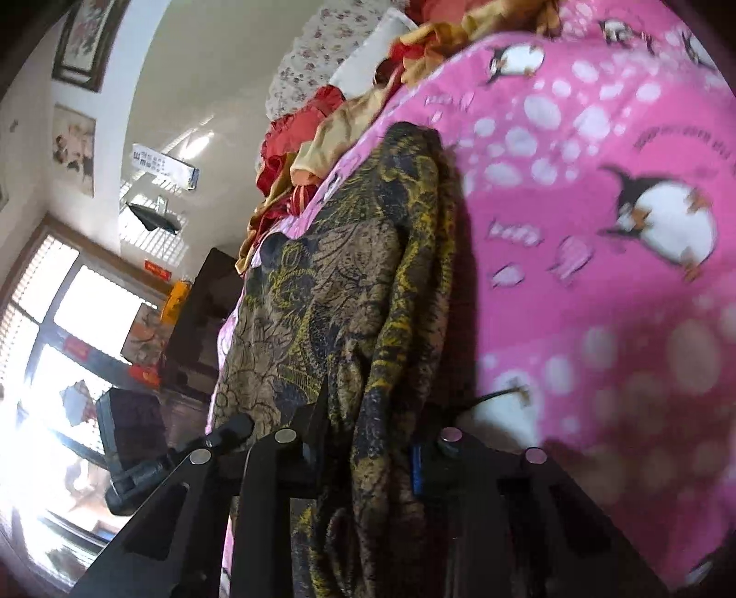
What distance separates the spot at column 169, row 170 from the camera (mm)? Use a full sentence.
The spot at column 169, row 170 is at a depth of 1176 mm.
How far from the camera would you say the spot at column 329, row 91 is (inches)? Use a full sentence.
From the lens, the spot at column 329, row 91 is about 21.9 in away.
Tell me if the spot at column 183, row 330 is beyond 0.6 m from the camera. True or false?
True
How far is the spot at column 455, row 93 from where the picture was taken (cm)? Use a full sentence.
Looking through the camera, the spot at column 455, row 93 is about 13.9 cm away.
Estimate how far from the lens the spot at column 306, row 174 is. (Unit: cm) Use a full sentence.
Measured from the camera, the spot at column 306, row 174 is 30.4 cm away.
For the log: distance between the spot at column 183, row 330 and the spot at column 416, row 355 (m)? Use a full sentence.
The direct distance between the spot at column 183, row 330 and the spot at column 416, row 355 works out to 1.699 m.
